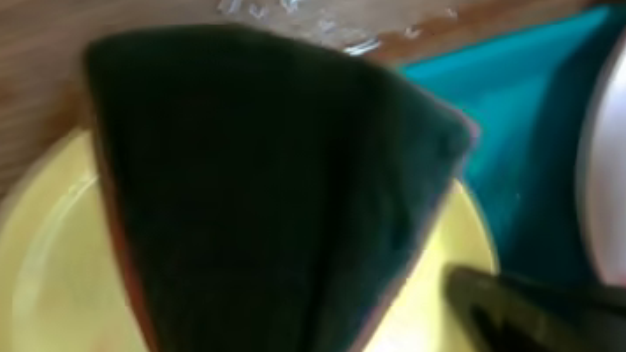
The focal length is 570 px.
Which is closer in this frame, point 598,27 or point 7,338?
point 7,338

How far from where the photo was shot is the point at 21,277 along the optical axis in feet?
0.59

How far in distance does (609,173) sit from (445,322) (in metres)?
0.08

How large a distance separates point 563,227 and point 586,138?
0.144 ft

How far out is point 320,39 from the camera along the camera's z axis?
22.2 centimetres

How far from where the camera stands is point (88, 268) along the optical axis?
7.56 inches

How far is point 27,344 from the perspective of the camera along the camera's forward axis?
18.3 centimetres

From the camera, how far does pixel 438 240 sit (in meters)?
0.21

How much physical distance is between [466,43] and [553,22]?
2.9 cm

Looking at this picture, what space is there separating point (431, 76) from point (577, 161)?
0.201ft

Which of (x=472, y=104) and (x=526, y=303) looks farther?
(x=472, y=104)

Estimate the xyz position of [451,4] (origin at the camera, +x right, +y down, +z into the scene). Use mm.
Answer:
(50, -64, 229)

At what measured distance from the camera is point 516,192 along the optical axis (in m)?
0.23

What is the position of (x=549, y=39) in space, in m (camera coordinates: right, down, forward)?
(0.082, -0.047, 0.219)

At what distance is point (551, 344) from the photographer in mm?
171

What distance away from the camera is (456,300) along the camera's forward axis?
0.22 m

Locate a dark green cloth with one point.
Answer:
(273, 213)

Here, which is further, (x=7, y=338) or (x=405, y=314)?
(x=405, y=314)
